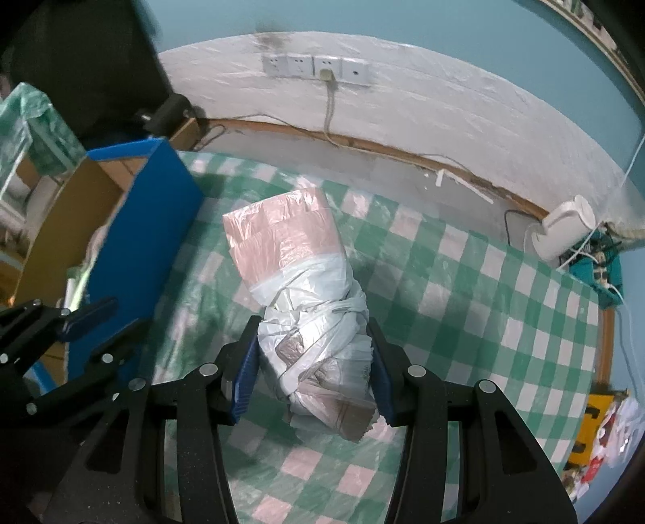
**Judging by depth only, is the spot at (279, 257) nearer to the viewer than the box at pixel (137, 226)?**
yes

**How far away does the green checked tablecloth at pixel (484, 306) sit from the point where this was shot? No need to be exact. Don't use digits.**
twenty-three centimetres

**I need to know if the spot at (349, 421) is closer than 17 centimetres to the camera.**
yes

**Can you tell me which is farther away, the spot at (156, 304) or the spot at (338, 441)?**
the spot at (156, 304)

